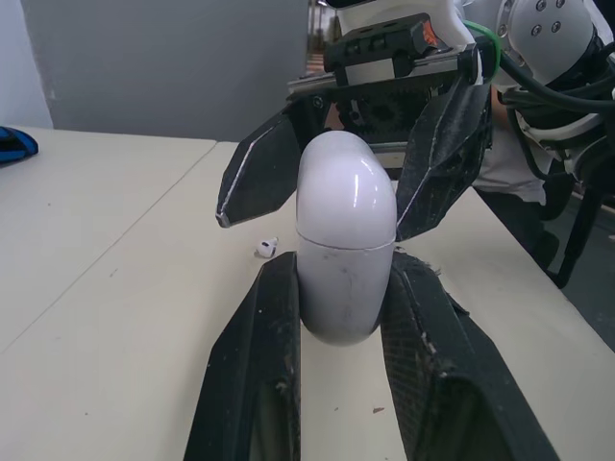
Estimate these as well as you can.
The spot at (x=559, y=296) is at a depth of 30.0 cm.
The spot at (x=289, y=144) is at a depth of 14.2 cm.
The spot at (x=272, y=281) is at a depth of 7.8 cm.
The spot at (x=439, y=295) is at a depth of 7.1 cm.
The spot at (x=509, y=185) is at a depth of 98.6 cm.
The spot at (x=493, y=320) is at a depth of 27.4 cm.
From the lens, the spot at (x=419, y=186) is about 8.7 cm away.
